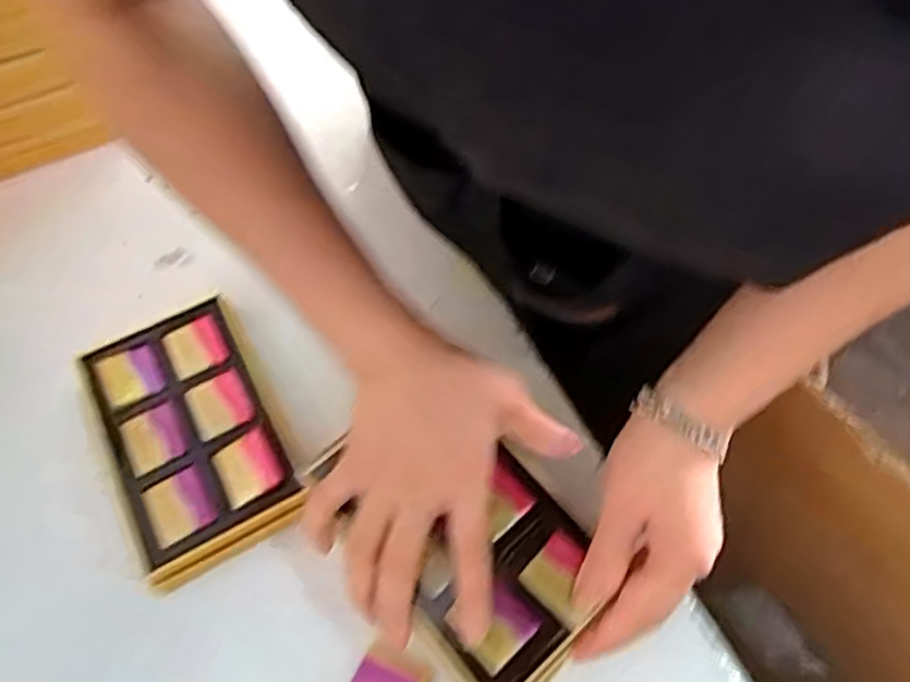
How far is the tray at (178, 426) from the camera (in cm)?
48.6
